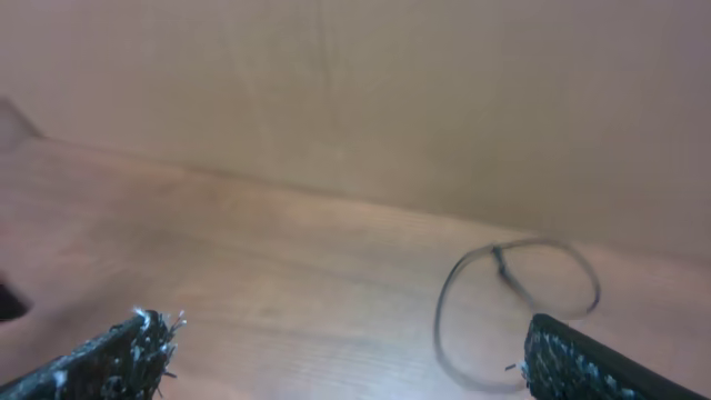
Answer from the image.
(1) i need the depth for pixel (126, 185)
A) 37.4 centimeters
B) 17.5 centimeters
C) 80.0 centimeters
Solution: C
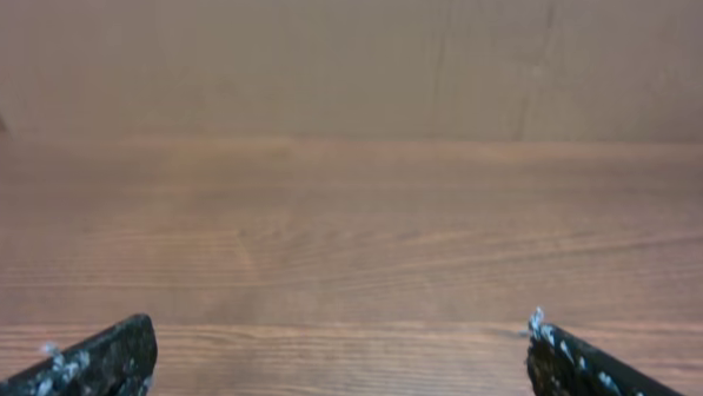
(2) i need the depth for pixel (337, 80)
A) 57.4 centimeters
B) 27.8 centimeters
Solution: A
